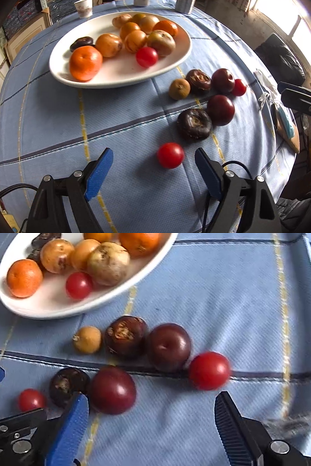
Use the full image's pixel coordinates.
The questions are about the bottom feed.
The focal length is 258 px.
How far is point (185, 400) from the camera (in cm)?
20.5
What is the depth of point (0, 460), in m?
0.065
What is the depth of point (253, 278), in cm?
24.8
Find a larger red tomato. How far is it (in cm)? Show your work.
Location: (208, 370)
Edges: (188, 376), (230, 365)
Span in pixels = sqrt((230 - 188)^2 + (376 - 365)^2) = 43 px
True span ≈ 3.3 cm
Distance from the camera = focal length * true span / span in pixels = 258 * 3.3 / 43 = 19.8 cm
